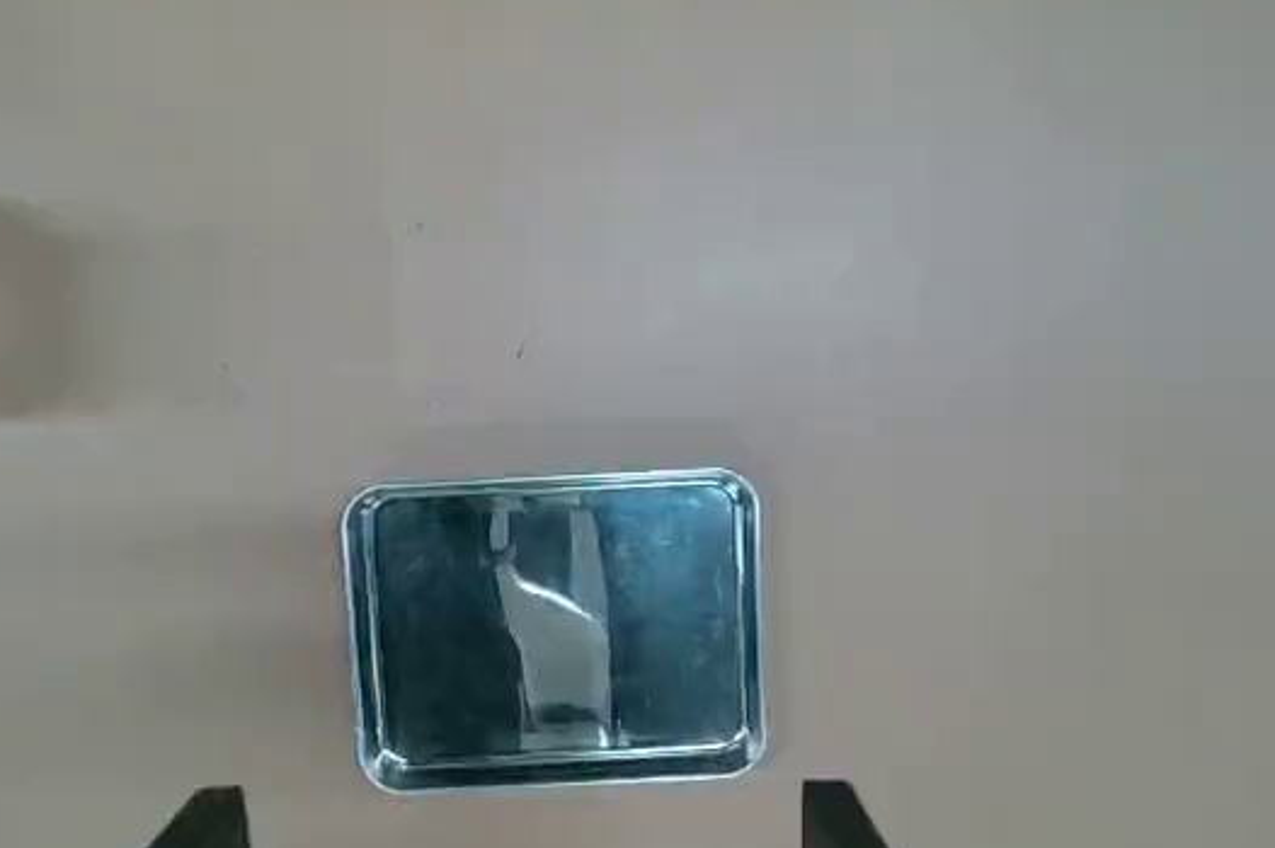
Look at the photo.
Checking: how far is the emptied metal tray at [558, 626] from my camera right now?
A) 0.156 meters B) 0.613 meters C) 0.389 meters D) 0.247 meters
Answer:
B
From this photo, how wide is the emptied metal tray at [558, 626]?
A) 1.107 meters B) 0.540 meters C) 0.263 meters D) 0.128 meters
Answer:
C
